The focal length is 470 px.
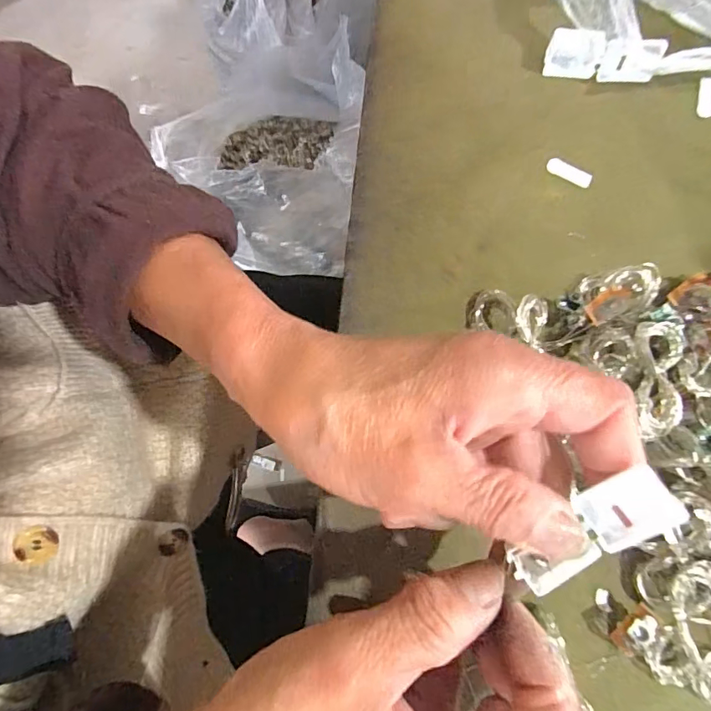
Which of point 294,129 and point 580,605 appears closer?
point 580,605

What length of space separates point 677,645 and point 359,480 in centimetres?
16.4

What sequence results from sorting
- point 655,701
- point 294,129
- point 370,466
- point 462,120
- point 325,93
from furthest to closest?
point 294,129, point 325,93, point 462,120, point 655,701, point 370,466

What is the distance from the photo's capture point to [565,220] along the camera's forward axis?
0.235 metres

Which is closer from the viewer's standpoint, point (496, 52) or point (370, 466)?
point (370, 466)

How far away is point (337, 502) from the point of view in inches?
8.29

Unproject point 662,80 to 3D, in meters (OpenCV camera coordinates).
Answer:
(0.160, -0.143, 0.245)

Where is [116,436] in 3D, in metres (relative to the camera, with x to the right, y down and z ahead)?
(-0.146, 0.049, 0.286)

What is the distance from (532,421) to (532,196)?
13.9cm

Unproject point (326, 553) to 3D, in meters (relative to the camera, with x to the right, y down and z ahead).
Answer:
(-0.013, 0.086, 0.205)

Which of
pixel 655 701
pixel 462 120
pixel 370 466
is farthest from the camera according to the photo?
pixel 462 120

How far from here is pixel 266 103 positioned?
76.9 centimetres

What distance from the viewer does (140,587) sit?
1.024 feet

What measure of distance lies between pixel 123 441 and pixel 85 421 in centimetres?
2.6

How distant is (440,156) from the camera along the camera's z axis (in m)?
0.239

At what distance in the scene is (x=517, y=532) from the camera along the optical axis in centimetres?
14.5

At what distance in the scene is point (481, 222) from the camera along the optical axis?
234 mm

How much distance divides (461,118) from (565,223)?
7.6 centimetres

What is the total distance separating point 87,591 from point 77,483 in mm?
61

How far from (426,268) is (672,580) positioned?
0.559 feet

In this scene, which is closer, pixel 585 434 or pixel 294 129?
pixel 585 434

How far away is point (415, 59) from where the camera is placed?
0.806 ft

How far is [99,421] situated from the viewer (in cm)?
28.1
